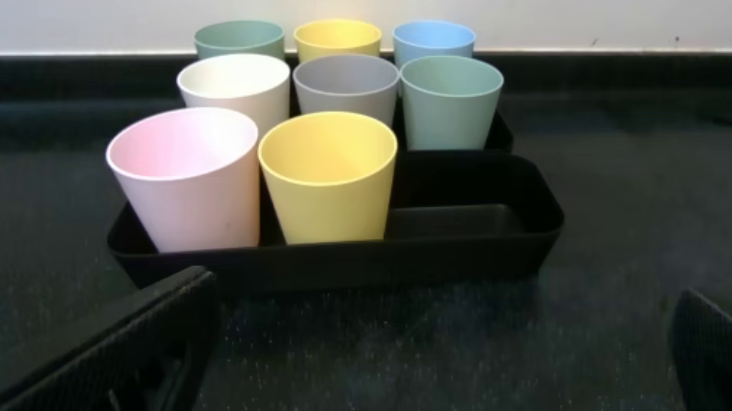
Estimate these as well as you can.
[request] To keep a tool well away from the pink cup at pixel (184, 156), on which side of the pale yellow cup at pixel (328, 151) should it wait, right or left in the image?
[reply] right
[request] Suppose the image is mirrored across its vertical midline. Is the pink cup at pixel (184, 156) then left or right of centre?
[reply] right
[request] Would you need to subtract from the white cup at pixel (252, 71)'s x-coordinate to reach the centre's x?
[reply] no
[request] If y coordinates were measured upward from the bottom edge of the photo, which of the pale yellow cup at pixel (328, 151) or the white cup at pixel (252, 71) would have the smaller y?
[reply] the pale yellow cup
